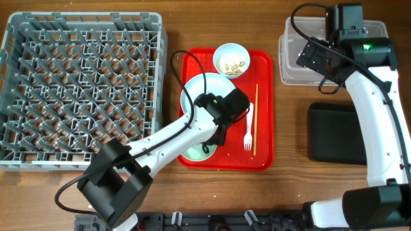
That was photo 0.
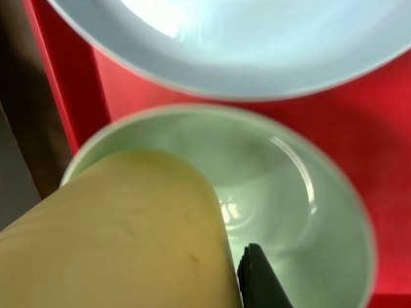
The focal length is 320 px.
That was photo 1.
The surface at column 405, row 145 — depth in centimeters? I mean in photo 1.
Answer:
approximately 12.9 centimeters
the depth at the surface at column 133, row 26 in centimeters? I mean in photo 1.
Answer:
approximately 13.6 centimeters
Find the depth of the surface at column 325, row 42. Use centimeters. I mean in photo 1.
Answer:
approximately 11.9 centimeters
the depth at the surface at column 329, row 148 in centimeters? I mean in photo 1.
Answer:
approximately 13.8 centimeters
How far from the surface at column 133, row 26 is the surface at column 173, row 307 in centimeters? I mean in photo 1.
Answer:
approximately 11.5 centimeters
